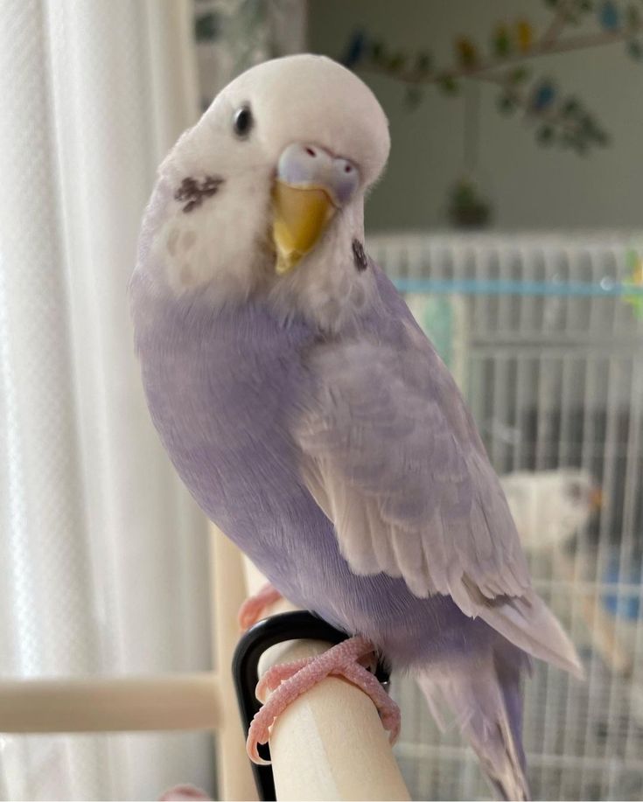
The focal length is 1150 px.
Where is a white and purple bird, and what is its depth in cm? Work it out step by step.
Position in the image: (330, 407)
Endpoints: (209, 108), (508, 795)
Size in pixels = √((508 - 209)² + (795 - 108)²) = 749 px
Actual size ≈ 14.9 cm
Distance from the camera = focal length × actual size / size in pixels = 1150 × 14.9 / 749 = 22.9 cm
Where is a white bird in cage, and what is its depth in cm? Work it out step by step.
Position in the image: (551, 505)
Endpoints: (512, 514), (601, 492)
Size in pixels = √((601 - 512)² + (514 - 492)²) = 92 px
Actual size ≈ 4.7 cm
Distance from the camera = focal length × actual size / size in pixels = 1150 × 4.7 / 92 = 58.8 cm
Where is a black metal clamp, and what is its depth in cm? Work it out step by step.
Position in the image: (251, 665)
Endpoints: (260, 798), (295, 612)
Size in pixels = √((295 - 260)² + (798 - 612)²) = 189 px
Actual size ≈ 4.0 cm
Distance from the camera = focal length × actual size / size in pixels = 1150 × 4.0 / 189 = 24.3 cm
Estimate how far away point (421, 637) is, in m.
0.252
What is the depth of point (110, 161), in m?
0.343
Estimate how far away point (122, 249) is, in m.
0.354
